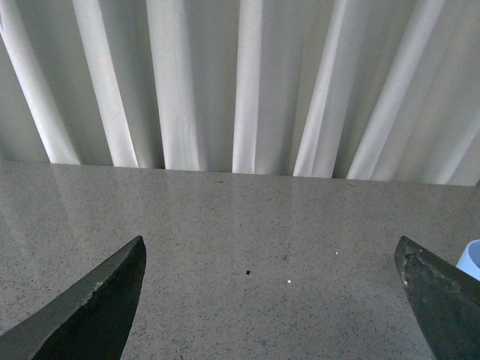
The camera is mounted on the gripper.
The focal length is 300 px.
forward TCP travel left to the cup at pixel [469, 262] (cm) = 15
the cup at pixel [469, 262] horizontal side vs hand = right
